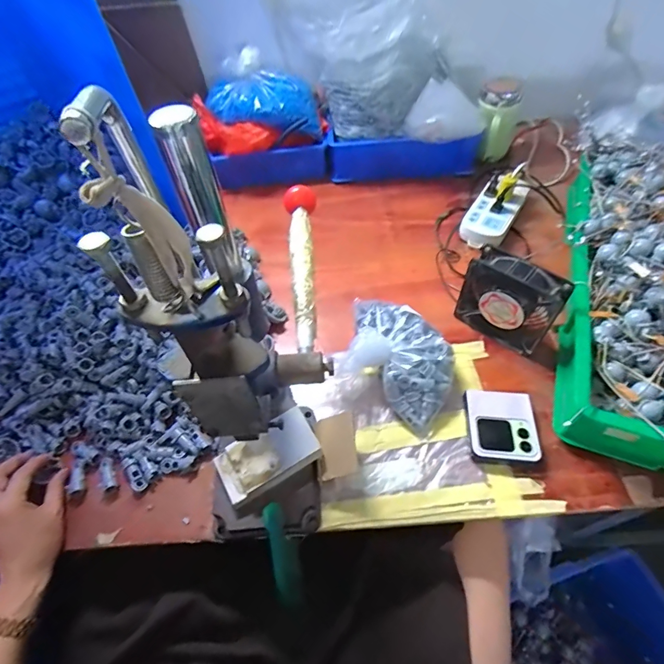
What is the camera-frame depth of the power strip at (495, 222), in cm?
70.7
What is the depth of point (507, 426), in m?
0.46
